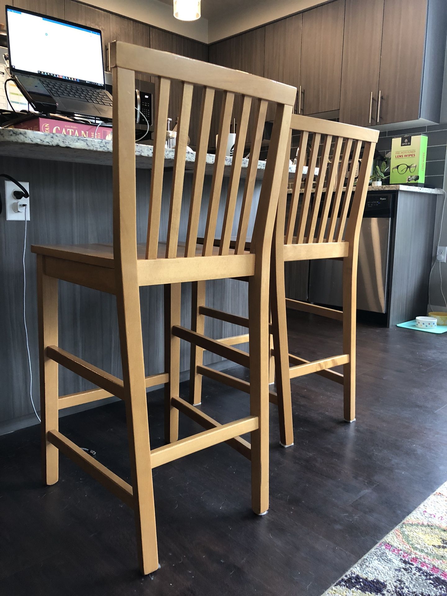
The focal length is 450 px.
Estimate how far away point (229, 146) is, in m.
1.66
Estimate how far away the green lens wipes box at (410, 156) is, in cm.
315.4
